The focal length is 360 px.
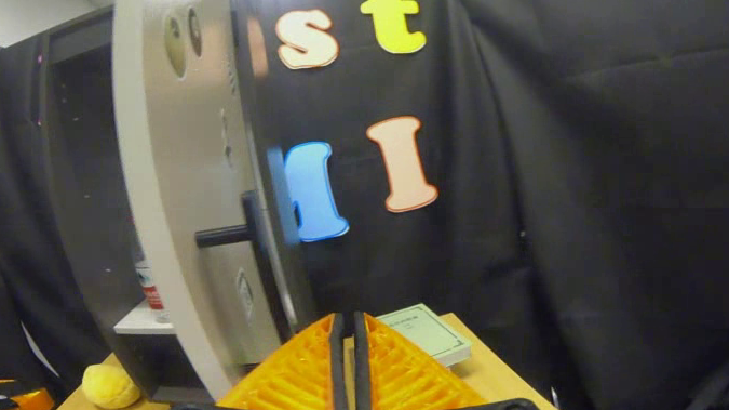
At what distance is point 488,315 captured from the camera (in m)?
1.031

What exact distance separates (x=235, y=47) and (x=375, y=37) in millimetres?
692

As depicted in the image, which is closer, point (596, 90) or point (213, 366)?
point (213, 366)

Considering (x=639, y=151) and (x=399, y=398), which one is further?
(x=639, y=151)

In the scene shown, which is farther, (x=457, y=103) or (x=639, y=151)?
(x=457, y=103)

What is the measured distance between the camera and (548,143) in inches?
32.88

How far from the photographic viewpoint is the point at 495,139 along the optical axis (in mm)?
969

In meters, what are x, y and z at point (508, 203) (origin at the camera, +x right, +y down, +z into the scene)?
(0.431, 0.004, 0.975)

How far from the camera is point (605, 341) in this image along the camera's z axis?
0.710 m

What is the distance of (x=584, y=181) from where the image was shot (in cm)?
75.9

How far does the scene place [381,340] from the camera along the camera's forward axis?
0.118 m

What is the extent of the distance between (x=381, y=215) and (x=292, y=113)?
0.408m

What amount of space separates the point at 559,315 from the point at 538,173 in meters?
0.469

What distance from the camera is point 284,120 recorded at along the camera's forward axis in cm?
88.3

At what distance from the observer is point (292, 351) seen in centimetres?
11.0

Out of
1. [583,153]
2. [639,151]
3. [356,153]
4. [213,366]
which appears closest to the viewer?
[213,366]

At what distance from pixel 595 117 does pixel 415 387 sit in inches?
34.66

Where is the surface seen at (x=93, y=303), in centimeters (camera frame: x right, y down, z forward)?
(-38.7, 17.7, 37.0)

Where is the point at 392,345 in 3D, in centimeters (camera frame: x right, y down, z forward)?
(1.0, 5.6, 11.3)

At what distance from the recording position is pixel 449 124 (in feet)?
3.319

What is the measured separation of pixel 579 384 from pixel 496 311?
416 mm

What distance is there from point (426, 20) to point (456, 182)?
62.4 cm

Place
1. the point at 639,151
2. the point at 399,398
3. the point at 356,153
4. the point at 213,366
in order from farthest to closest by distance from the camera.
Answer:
the point at 356,153
the point at 639,151
the point at 213,366
the point at 399,398
